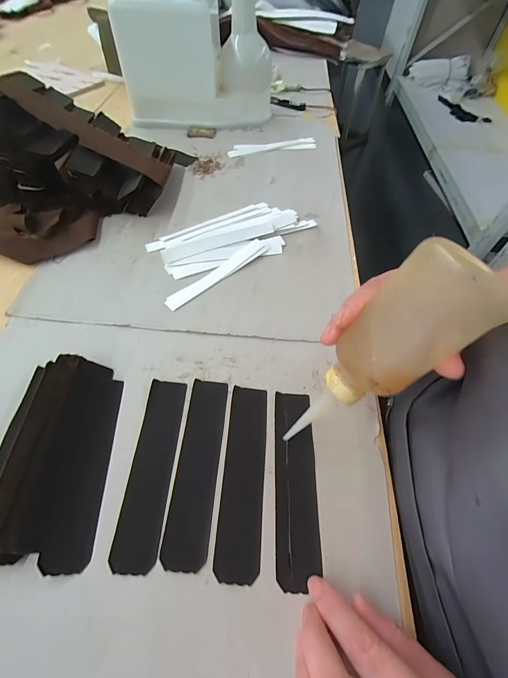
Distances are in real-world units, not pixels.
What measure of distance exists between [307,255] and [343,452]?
0.240 m

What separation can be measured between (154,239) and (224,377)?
8.41 inches

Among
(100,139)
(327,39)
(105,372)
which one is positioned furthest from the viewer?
(327,39)

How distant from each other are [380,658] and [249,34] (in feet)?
2.392

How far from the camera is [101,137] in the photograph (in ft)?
1.365

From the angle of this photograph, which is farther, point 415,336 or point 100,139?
point 100,139

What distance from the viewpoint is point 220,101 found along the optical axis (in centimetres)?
54.1

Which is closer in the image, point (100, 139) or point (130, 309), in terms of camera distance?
point (130, 309)

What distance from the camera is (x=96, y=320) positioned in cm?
32.4

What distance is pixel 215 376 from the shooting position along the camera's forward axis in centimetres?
29.4

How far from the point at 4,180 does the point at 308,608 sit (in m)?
0.538

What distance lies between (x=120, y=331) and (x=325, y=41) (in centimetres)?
97.1

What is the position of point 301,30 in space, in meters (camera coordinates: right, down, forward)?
(0.122, -0.794, 0.812)

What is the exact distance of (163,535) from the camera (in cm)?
22.4

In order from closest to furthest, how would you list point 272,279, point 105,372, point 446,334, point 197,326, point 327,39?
point 446,334, point 105,372, point 197,326, point 272,279, point 327,39

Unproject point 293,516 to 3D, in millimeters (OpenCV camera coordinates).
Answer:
(29, 132, 234)

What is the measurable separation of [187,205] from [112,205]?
97 millimetres

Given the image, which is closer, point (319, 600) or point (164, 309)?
point (319, 600)

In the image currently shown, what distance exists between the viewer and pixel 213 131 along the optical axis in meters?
0.558

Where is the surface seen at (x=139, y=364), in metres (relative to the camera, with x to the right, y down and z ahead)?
(-0.109, 0.024, 0.299)

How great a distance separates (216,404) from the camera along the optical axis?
281 millimetres

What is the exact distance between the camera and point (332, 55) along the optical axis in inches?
32.66

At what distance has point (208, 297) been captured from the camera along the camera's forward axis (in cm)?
34.6
